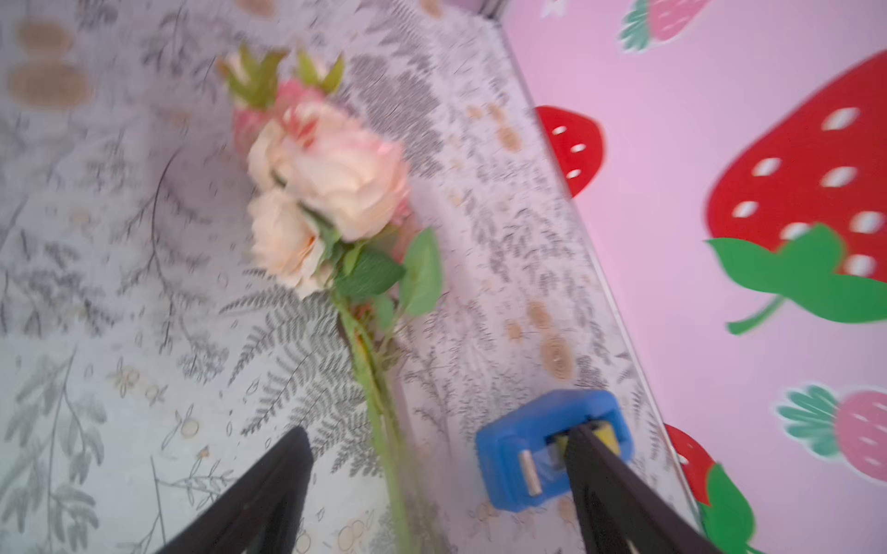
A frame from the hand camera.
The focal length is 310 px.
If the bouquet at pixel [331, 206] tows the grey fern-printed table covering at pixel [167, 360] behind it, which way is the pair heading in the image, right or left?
right
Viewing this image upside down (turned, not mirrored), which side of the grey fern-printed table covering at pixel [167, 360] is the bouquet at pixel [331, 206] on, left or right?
left
